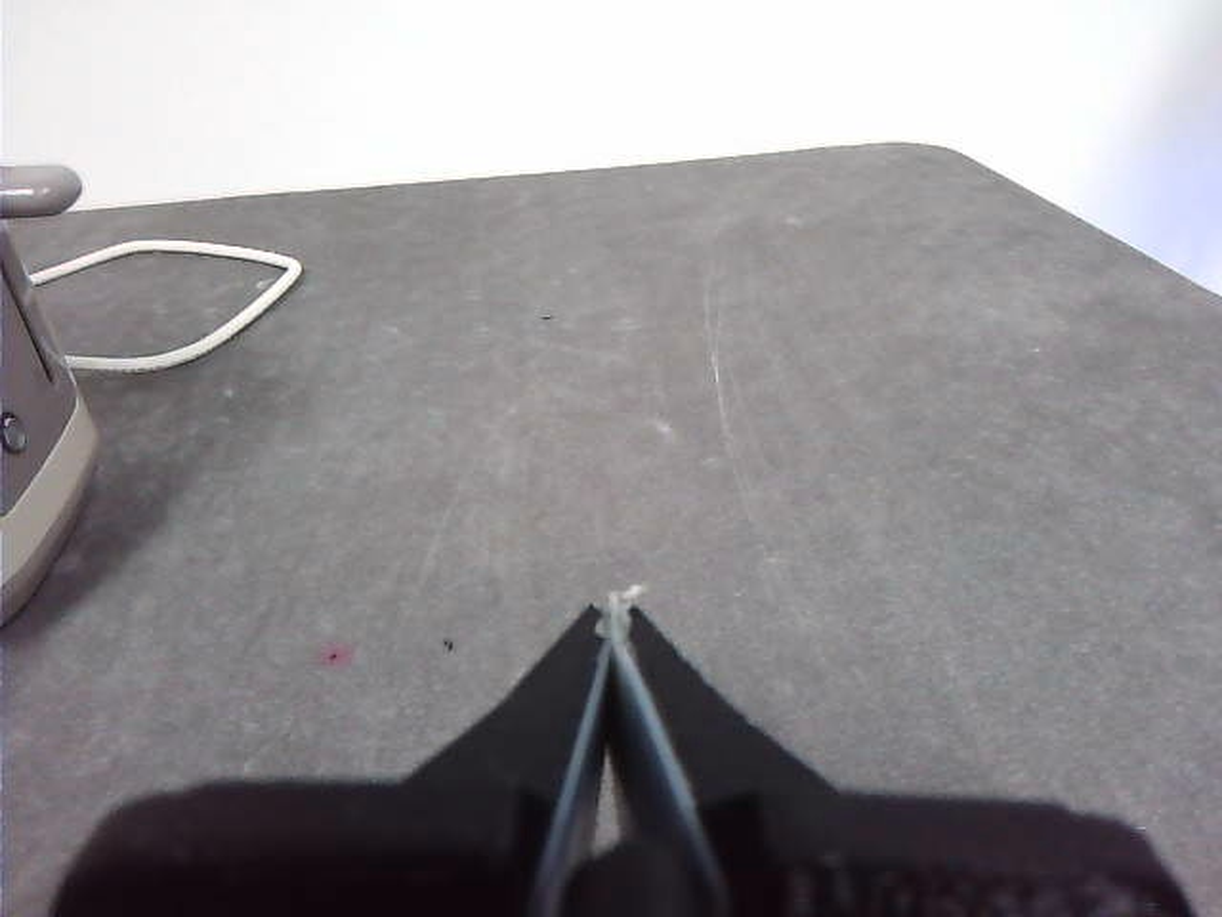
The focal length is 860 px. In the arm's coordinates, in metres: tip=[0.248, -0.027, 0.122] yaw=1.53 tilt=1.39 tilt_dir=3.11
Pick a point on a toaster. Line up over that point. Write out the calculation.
Toaster: at (37, 430)
Where the gripper would land: below the image
Offset right in the image ≈ -0.205 m
Offset up in the image ≈ 0.160 m
Image right, in the arm's axes = (cos(yaw), sin(yaw)) = (cos(1.53), sin(1.53)) = (0.041, 0.999)
Image up, in the arm's axes = (-sin(yaw), cos(yaw)) = (-0.999, 0.041)
Move = offset right × image right + offset up × image up = -0.205 × (0.041, 0.999) + 0.160 × (-0.999, 0.041) = (-0.168, -0.198) m
New position = tip + move = (0.248, -0.027) + (-0.168, -0.198) = (0.080, -0.225) m
Distance to move = √((-0.168)² + (-0.198)²) = 0.260 m
Lined up before moving (within 0.02 m)? 0.260 ≥ 0.02, so no
